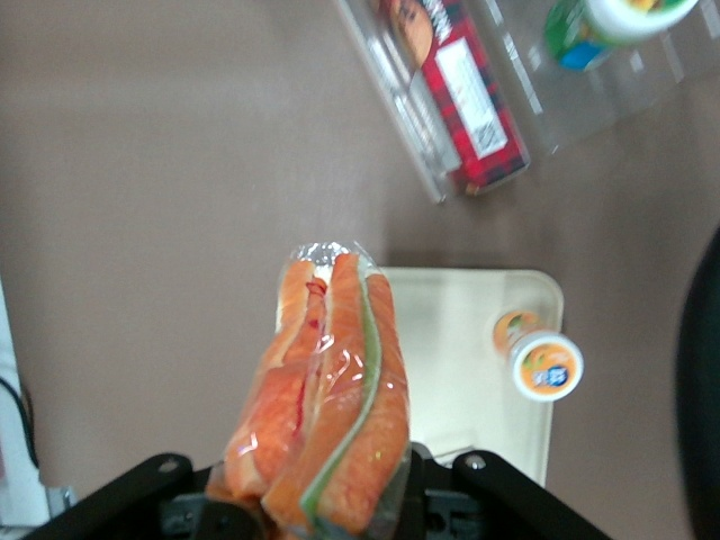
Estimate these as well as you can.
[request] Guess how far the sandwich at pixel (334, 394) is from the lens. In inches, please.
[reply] 4.2
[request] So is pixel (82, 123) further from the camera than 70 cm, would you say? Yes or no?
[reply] No.
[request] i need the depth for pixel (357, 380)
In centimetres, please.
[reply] 11.1
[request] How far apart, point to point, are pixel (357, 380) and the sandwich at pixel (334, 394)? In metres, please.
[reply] 0.007
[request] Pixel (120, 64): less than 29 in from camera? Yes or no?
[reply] Yes.
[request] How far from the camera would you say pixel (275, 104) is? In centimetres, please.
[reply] 39.9
